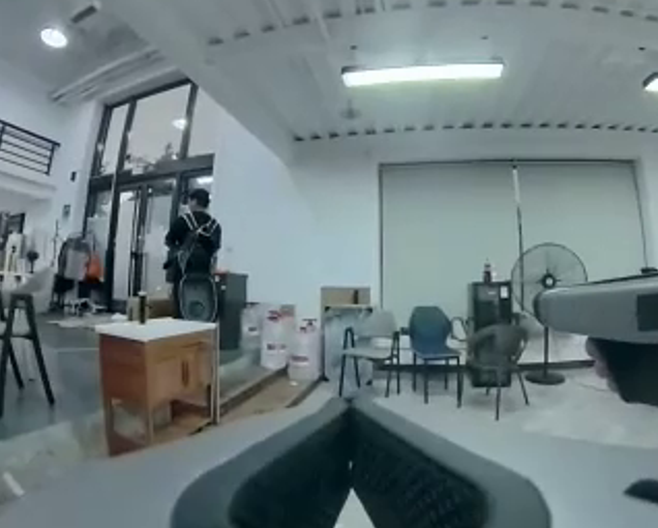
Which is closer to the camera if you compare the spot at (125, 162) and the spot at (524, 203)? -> The spot at (524, 203).
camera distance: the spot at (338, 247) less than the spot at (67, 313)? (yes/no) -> Yes.
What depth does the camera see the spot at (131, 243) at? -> 17.0 ft.
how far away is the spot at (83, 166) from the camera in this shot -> 17.8 ft.
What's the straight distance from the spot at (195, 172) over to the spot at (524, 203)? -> 16.2 ft.
